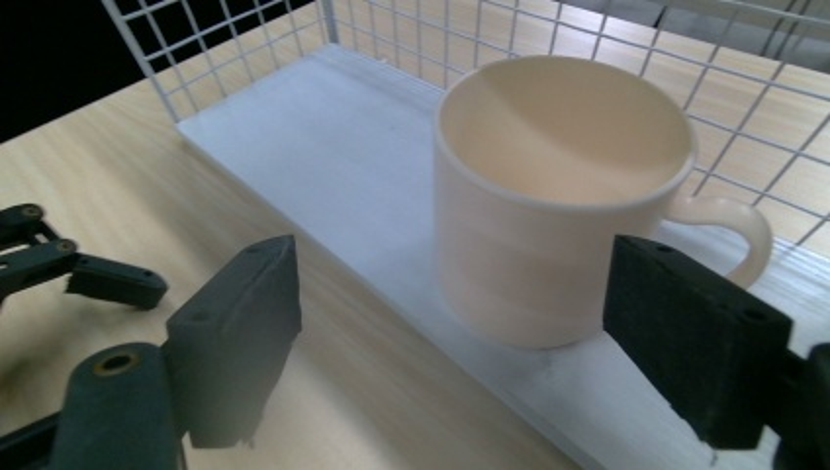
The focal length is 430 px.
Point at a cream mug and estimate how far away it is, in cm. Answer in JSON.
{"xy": [566, 147], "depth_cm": 17.9}
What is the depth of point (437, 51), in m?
0.377
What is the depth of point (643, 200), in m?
0.105
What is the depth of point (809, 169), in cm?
26.0
